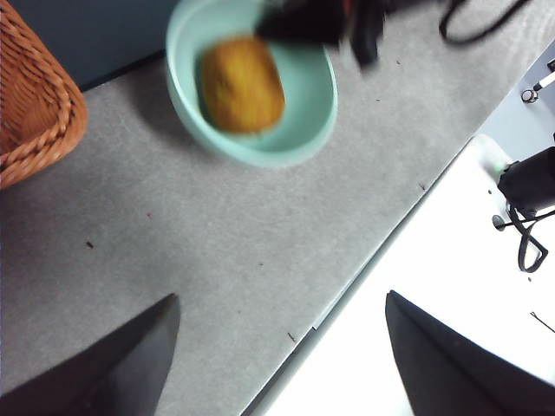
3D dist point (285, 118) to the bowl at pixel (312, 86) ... 34 mm.
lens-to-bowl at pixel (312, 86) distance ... 330 mm.
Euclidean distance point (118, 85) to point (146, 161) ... 67 mm.
